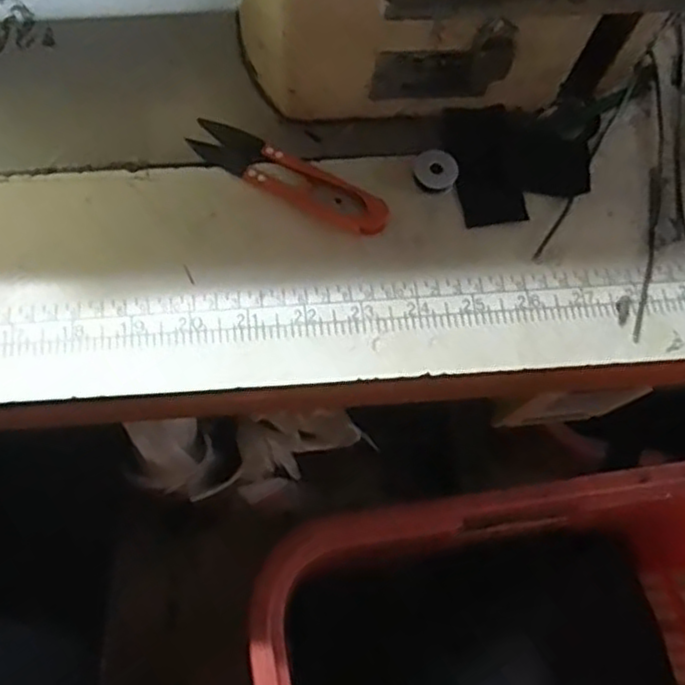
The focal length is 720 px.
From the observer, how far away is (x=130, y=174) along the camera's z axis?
1.067ft

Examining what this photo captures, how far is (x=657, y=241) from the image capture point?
34.3 cm

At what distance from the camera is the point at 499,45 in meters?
0.308

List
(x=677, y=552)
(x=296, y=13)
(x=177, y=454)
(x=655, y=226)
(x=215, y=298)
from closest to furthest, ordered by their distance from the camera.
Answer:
(x=296, y=13)
(x=215, y=298)
(x=655, y=226)
(x=177, y=454)
(x=677, y=552)

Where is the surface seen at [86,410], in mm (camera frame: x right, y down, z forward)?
(-110, 29, 300)

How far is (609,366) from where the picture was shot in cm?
32.3

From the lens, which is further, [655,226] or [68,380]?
[655,226]

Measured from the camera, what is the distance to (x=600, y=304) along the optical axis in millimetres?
330

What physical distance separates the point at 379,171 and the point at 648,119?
0.138 m

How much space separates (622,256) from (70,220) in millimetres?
252

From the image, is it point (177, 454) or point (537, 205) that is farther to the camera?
point (177, 454)

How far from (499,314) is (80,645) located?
345 millimetres

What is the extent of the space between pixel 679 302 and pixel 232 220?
205mm

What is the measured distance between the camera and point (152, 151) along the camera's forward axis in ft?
1.087

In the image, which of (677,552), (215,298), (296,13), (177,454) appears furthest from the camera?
(677,552)

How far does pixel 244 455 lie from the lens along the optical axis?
493mm

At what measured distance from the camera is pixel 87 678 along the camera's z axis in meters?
0.452

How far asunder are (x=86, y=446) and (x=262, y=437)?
0.128 m

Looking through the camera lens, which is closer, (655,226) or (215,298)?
(215,298)

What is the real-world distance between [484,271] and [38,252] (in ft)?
0.656

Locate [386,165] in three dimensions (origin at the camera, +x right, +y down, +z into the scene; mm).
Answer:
(20, -84, 341)

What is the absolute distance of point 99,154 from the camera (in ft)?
1.076

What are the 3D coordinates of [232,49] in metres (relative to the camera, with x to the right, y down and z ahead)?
(-0.055, -0.144, 0.346)
